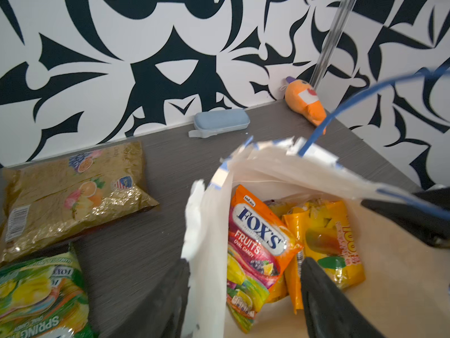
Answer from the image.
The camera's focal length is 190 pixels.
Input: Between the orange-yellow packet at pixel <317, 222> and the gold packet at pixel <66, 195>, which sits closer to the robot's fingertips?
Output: The orange-yellow packet.
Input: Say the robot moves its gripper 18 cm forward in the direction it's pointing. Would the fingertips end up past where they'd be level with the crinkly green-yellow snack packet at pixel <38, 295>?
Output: Yes.
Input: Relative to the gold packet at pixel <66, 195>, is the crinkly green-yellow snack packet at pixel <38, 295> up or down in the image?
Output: Down.
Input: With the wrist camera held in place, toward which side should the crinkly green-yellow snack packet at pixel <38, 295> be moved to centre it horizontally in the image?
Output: Right.
